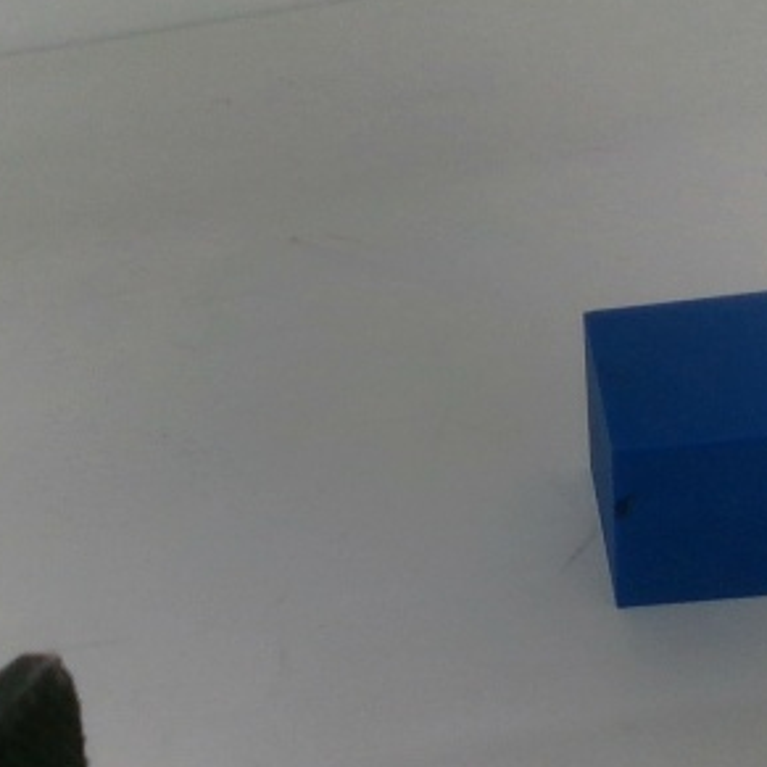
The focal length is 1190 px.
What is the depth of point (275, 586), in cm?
30.2
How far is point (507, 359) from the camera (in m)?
0.361
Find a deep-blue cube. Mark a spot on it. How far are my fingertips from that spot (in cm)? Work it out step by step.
Where the fingertips would meet: at (448, 735), depth ≈ 11.9 cm
Deep-blue cube: at (726, 428), depth ≈ 24.8 cm
Ahead = object depth - fingertip depth = 24.8 - 11.9 = 12.9 cm
Right of the fingertips ≈ 6.5 cm
Down from the fingertips ≈ -2.9 cm
Distance = √(ahead² + right² + down²) = √(12.9² + 6.5² + (-2.9)²) = 14.7 cm
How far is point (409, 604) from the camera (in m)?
0.292
